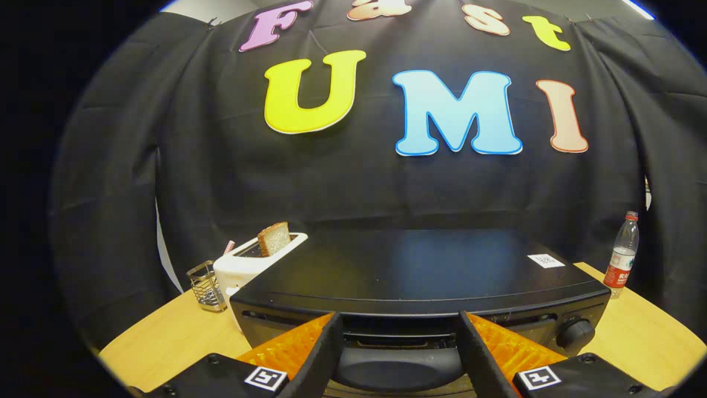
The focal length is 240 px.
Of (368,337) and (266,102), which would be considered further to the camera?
(266,102)

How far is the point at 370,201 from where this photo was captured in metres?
0.621

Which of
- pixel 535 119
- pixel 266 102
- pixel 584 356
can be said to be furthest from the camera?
pixel 266 102

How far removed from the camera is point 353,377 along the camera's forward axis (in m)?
0.097

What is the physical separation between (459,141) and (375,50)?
0.422m

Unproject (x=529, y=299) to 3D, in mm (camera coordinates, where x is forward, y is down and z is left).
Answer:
(119, 77, -117)

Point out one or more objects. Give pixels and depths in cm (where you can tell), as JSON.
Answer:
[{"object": "control knob", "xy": [576, 333], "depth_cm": 9.1}, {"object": "white toaster", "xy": [250, 263], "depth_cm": 30.9}, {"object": "dark door handle", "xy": [399, 367], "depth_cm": 9.6}, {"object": "small wire holder", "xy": [205, 285]}, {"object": "red label", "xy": [618, 276]}, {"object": "black toaster oven", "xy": [419, 274], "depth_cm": 18.6}]

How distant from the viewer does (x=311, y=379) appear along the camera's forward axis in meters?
0.072

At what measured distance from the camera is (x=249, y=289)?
0.173m

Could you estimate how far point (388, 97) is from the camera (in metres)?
0.609

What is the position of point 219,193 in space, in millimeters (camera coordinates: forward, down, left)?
(699, -32, 433)

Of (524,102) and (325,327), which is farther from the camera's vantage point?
(524,102)

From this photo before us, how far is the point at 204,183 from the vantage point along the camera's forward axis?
0.708 m

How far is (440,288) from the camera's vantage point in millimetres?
158

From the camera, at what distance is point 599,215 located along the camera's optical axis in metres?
0.484

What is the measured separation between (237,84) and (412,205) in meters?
0.764

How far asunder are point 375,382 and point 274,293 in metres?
0.107

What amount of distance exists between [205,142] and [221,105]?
0.152 m
